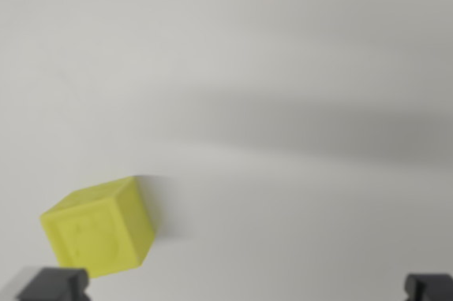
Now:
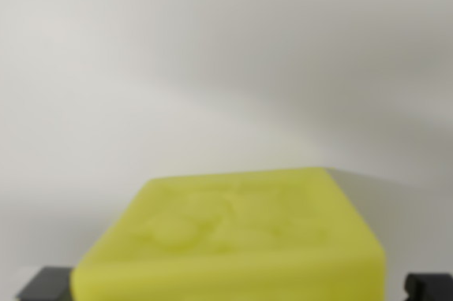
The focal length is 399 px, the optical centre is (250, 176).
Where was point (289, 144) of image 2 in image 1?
[117, 169]
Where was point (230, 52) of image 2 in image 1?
[88, 143]
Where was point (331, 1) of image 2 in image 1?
[116, 121]
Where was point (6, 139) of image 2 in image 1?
[19, 186]
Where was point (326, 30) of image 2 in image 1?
[117, 130]
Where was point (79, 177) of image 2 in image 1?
[47, 195]
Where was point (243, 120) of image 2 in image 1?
[99, 164]
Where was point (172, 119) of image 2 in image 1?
[74, 168]
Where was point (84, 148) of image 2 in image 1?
[47, 184]
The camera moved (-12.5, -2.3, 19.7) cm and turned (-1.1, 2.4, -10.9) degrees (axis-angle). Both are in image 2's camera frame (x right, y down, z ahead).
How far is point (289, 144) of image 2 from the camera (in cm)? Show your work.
Match in image 1: (117, 169)
Lens distortion: small
With the camera's turn undone = (117, 169) rotated by (1.1, -2.4, 10.9) degrees = (103, 134)
Parallax in x = 103 − 289 = -186 px
Pixels from centre = 103 − 250 = -147 px
Depth = (focal length × move right − pixels from centre × move ahead) ÷ parallax = (399 × (-12.5) − (-147) × 19.7) ÷ (-186) = (-4987.5 − (-2895.9)) ÷ (-186) = -2091.6 ÷ (-186) = 11.2 cm
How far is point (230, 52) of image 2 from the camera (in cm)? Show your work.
Match in image 1: (88, 143)
Lens distortion: small
With the camera's turn undone = (88, 143) rotated by (1.1, -2.4, 10.9) degrees = (78, 102)
Parallax in x = 78 − 230 = -152 px
Pixels from centre = 78 − 250 = -172 px
Depth = (focal length × move right − pixels from centre × move ahead) ÷ parallax = (399 × (-12.5) − (-172) × 19.7) ÷ (-152) = (-4987.5 − (-3388.4)) ÷ (-152) = -1599.1 ÷ (-152) = 10.5 cm
